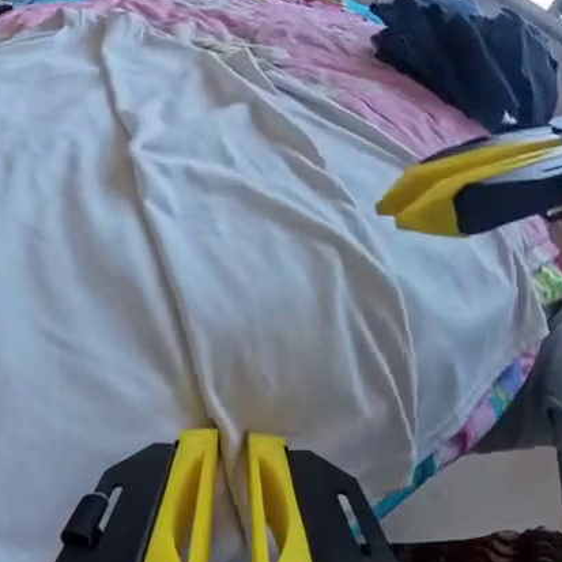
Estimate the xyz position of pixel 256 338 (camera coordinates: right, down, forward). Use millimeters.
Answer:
(-15, 36, 245)

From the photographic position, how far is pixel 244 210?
316 millimetres

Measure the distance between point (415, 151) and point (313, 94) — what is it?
0.508ft

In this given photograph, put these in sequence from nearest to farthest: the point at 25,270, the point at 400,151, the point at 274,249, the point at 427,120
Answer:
the point at 25,270 → the point at 274,249 → the point at 400,151 → the point at 427,120

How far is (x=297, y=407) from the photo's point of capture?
0.759ft

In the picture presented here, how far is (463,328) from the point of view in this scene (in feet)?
1.136

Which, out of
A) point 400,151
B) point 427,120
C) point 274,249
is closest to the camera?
point 274,249

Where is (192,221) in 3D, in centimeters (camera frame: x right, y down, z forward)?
(-6.4, -4.7, 29.3)

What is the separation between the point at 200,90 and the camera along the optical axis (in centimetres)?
47.4

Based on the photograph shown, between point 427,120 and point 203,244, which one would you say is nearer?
point 203,244

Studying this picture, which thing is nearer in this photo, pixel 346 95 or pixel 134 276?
pixel 134 276

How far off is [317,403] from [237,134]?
29.0cm

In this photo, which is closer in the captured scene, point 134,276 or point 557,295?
point 134,276

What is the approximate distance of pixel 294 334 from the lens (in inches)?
10.12

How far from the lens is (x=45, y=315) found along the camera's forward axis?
0.213 meters

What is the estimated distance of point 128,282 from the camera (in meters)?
0.244

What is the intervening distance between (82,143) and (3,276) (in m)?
0.168

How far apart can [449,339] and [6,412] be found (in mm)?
341

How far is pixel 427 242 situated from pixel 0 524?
1.355 ft

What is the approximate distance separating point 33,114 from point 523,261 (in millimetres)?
620

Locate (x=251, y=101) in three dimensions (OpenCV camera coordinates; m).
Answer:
(-0.030, -0.218, 0.457)

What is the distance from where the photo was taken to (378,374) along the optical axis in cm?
26.9

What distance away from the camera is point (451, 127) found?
687 millimetres
